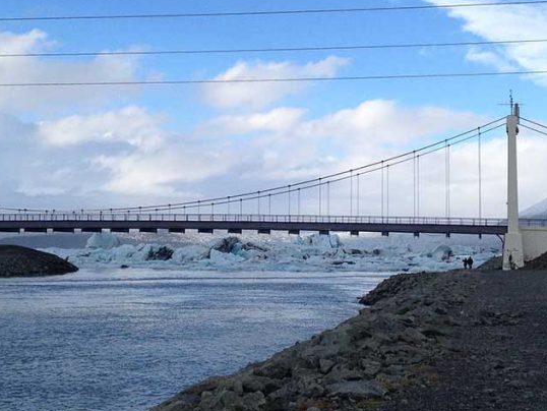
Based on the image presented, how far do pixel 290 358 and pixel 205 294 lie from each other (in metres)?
33.7

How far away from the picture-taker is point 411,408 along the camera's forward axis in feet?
26.8

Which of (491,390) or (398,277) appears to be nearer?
(491,390)

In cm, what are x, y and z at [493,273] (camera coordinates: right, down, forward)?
(1106, 341, 4122)

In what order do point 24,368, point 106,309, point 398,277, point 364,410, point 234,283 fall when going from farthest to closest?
point 234,283 > point 398,277 > point 106,309 > point 24,368 > point 364,410

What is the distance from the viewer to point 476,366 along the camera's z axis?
10775 millimetres

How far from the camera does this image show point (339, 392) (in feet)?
28.8

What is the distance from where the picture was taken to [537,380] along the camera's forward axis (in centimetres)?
939

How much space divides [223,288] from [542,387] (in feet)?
149

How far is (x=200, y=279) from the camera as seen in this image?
73.1m

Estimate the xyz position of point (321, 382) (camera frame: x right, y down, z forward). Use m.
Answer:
(0.56, 2.05, 9.62)

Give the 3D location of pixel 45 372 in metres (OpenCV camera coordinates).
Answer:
(-4.46, 3.28, 16.45)

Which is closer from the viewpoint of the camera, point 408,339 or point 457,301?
point 408,339

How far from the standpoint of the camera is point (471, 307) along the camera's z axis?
20299mm

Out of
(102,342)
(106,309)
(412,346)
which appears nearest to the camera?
(412,346)

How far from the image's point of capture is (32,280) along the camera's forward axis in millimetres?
68239

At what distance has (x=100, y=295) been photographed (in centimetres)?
4535

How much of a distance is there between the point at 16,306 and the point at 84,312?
17.0ft

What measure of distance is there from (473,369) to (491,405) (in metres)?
2.45

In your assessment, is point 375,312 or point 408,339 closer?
point 408,339

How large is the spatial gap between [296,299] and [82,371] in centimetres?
2503

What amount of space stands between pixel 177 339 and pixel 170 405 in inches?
501

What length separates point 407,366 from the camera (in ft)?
35.9
